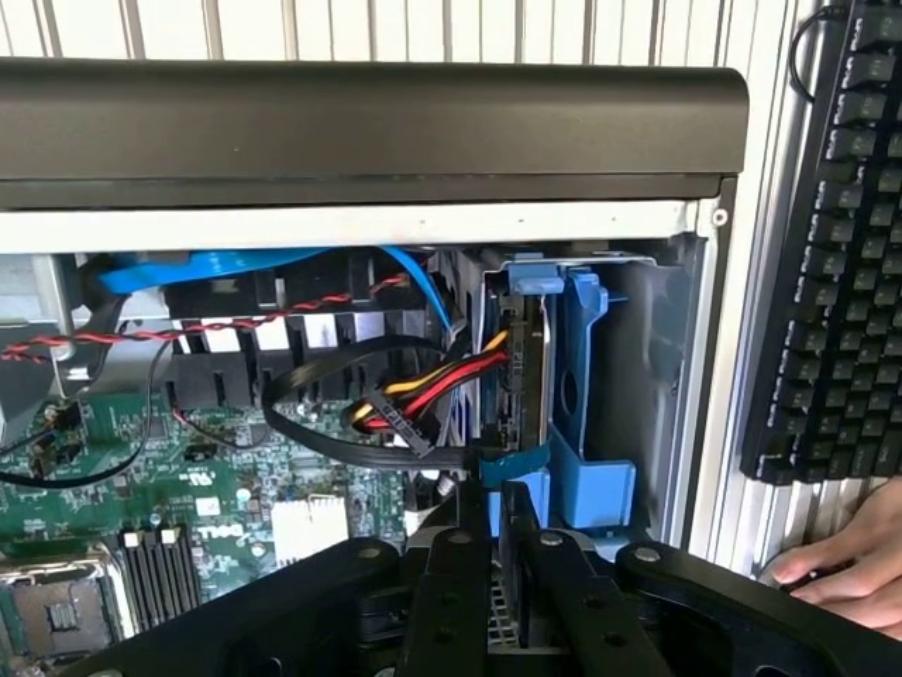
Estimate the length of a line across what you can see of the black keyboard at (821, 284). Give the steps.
Physical size ~ 25.5 cm
Endpoints: (821, 72), (821, 481)
Apparent size = 481 - 72 = 409 px
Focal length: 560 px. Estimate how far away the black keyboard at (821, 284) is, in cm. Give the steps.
Distance from the camera = focal length * physical size / apparent size = 560 * 25.5 / 409 = 34.9 cm
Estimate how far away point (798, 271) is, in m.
0.34
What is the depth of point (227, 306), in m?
0.22
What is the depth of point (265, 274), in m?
0.21
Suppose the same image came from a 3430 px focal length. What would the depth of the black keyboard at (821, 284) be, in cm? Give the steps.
Distance from the camera = focal length * physical size / apparent size = 3430 * 25.5 / 409 = 213.9 cm
